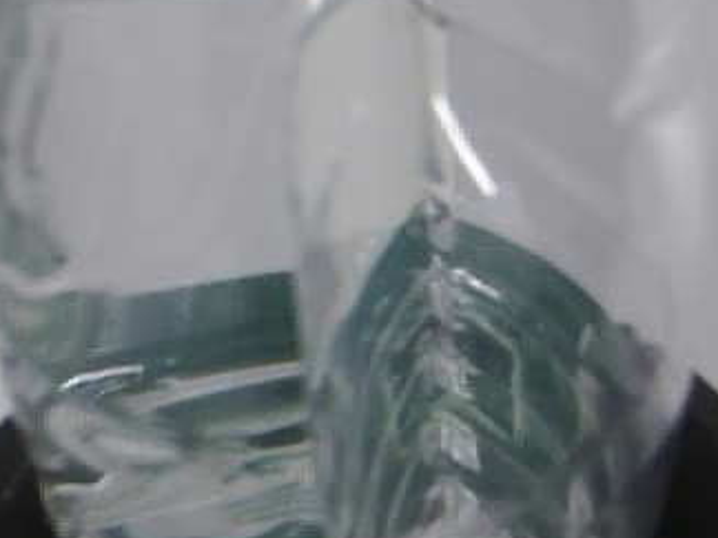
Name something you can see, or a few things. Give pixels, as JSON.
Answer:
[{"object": "bottle", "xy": [324, 240]}]

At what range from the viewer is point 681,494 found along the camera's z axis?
9.2 cm

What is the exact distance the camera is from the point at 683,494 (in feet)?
0.302

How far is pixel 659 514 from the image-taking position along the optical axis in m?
0.099

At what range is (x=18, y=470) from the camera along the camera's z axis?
0.303 feet
